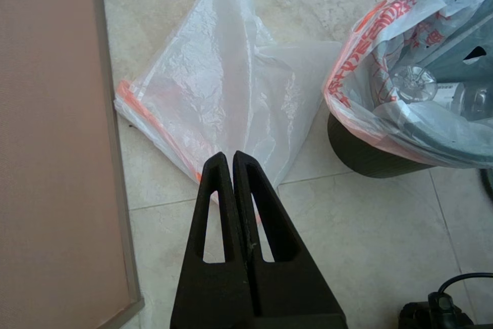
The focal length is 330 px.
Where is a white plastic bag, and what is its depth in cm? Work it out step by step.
Location: (224, 96)
Edge pixels: (161, 51), (306, 134)
Size in pixels = √((306 − 161)² + (134 − 51)²) = 167 px
True size ≈ 34.1 cm
Depth = focal length × true size / size in pixels = 330 × 34.1 / 167 = 67.4 cm
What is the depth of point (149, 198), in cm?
67.4
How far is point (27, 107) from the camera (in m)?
0.389
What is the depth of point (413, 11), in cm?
40.9
